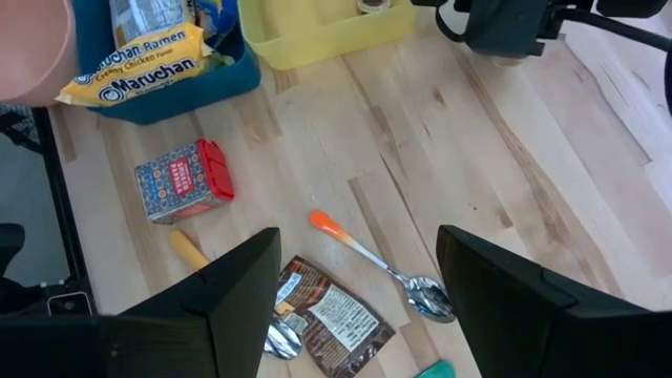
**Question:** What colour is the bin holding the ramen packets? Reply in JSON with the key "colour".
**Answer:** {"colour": "blue"}

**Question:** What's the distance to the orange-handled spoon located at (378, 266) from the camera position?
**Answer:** ~346mm

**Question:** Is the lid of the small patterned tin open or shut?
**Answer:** Shut

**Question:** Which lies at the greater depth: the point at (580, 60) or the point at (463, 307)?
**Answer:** The point at (580, 60)

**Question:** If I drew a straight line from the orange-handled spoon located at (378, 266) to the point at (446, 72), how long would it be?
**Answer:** ~221mm

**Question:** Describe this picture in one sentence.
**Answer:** A gripper's two black fingers reach over a wooden tabletop with spoons, a brown packet, a small patterned tin and some bins, one of which holds ramen packets.

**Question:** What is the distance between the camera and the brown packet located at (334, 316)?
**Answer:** ~336mm

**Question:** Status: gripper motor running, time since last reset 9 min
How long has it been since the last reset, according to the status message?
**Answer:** 9 min

